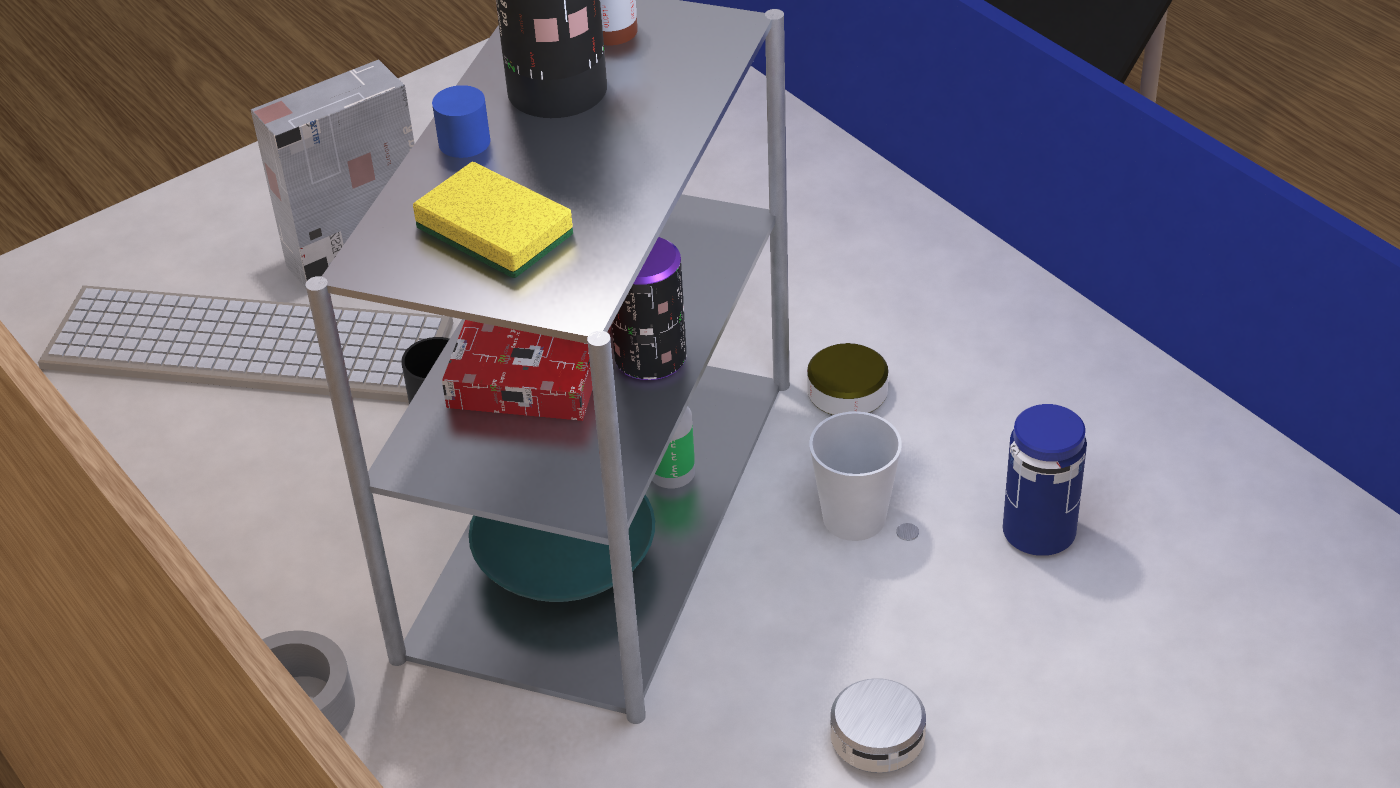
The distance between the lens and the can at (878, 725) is 1.86 m.
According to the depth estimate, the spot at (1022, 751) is 1.88 m from the camera.
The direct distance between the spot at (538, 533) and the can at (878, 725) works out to 0.42 m.
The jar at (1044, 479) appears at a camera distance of 1.97 m.
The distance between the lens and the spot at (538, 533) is 2.08 m.
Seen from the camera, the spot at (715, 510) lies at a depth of 2.10 m.
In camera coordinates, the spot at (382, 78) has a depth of 2.30 m.
